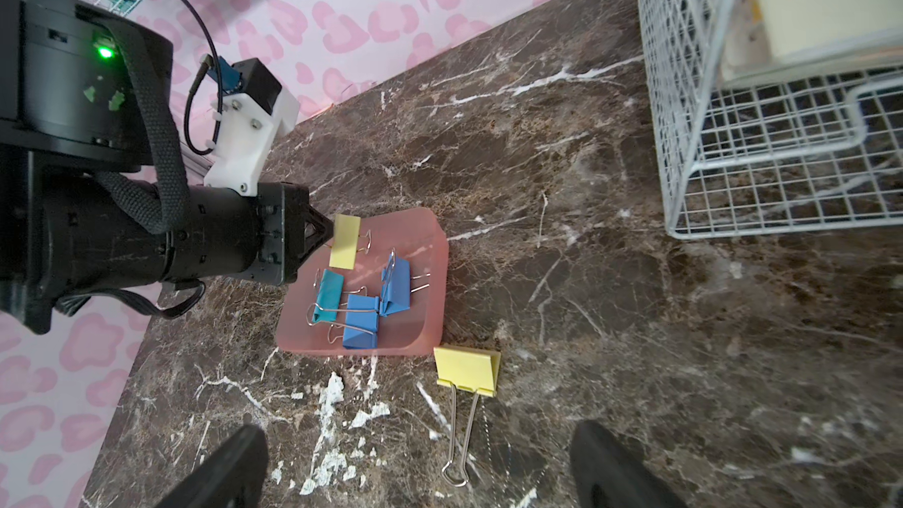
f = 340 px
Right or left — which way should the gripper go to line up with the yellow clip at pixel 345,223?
left
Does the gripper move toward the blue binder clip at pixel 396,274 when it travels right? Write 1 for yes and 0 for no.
0
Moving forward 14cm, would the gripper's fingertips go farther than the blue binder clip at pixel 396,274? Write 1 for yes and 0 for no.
0
